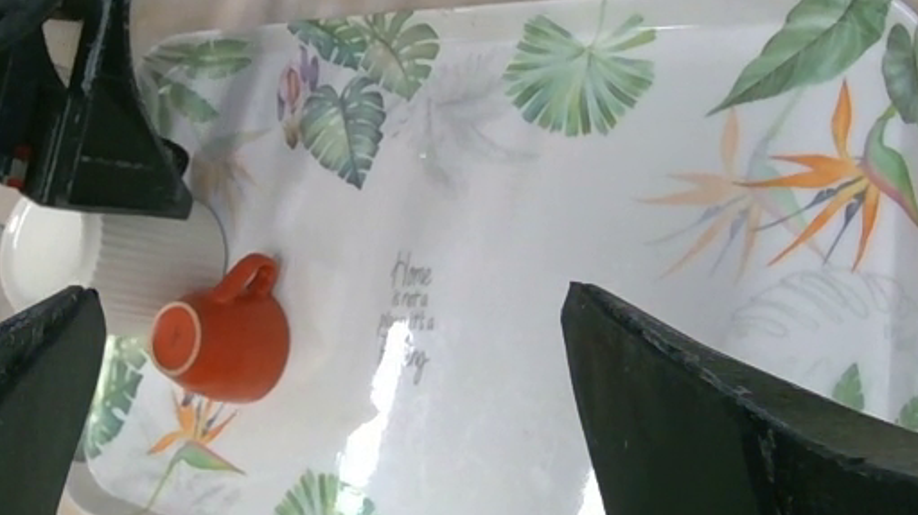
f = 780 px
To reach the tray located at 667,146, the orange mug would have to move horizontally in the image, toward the right.
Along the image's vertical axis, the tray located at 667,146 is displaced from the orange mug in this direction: up.
